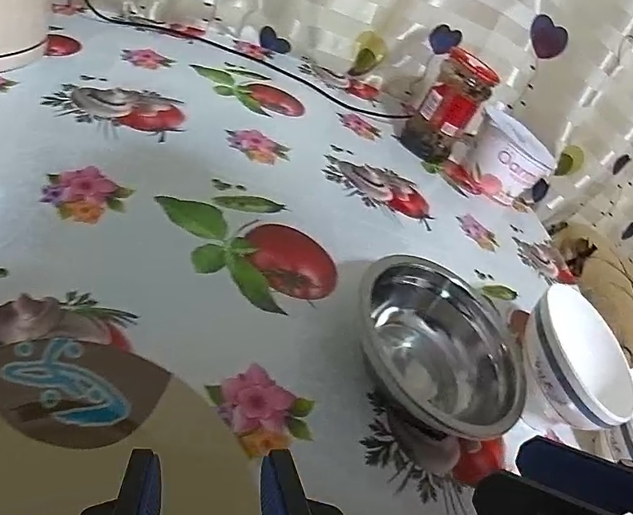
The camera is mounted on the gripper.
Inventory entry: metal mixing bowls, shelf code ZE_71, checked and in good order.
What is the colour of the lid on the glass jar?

The lid of the jar is red.

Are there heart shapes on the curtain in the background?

Yes, there are.

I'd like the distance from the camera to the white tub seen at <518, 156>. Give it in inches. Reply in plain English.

Along the camera's viewing axis, the white tub seen at <518, 156> is 21.6 in out.

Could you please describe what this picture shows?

The picture shows a table covered with a patterned cloth, on which stand a metal bowl, white containers and a jar, with a curtain behind them and parts of a gripper at the lower edge.

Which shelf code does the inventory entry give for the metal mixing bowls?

The inventory entry gives the shelf code ZE_71.

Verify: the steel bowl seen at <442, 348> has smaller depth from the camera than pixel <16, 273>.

No

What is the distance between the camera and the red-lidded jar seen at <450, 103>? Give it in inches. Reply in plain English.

The camera depth at the red-lidded jar seen at <450, 103> is 20.7 in.

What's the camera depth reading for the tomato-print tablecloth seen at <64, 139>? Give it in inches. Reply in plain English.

The tomato-print tablecloth seen at <64, 139> appears at a camera distance of 12.5 in.

